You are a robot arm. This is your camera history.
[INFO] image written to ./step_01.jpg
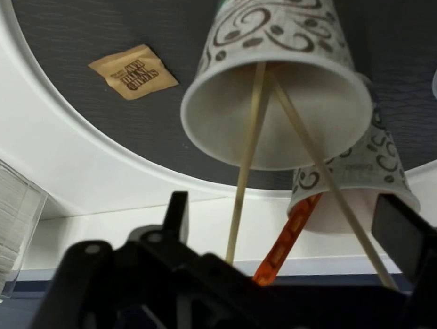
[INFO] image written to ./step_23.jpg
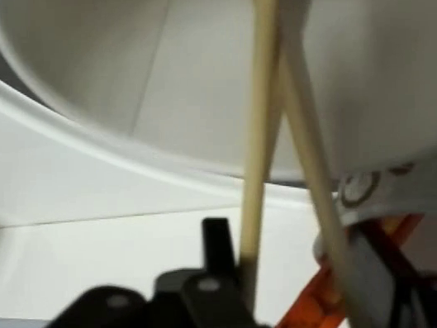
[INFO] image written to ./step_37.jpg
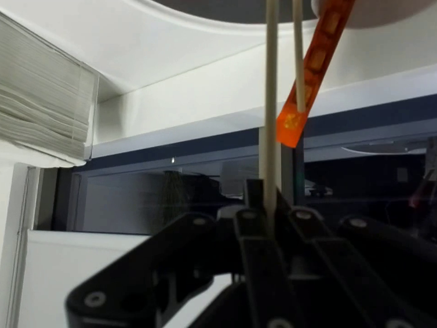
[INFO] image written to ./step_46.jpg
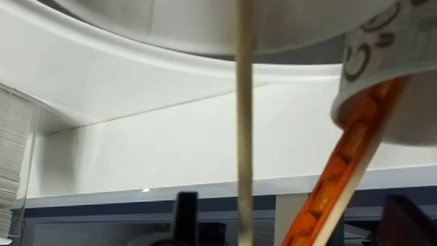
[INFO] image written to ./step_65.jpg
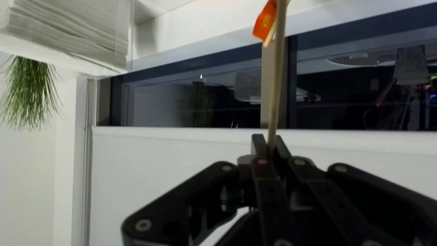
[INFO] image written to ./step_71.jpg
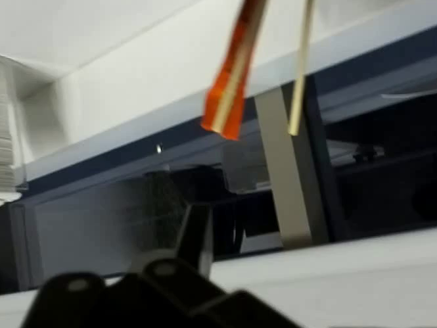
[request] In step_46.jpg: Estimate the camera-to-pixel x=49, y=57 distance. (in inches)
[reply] Pixel x=49, y=57 sits about 18.8 inches away.
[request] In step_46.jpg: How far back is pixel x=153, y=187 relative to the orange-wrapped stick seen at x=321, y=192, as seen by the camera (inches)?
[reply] 14.9 inches more distance.
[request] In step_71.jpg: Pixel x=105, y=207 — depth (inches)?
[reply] Approximately 61.4 inches.
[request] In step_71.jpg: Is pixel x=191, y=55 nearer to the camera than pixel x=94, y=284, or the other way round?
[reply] Pixel x=94, y=284, I think.
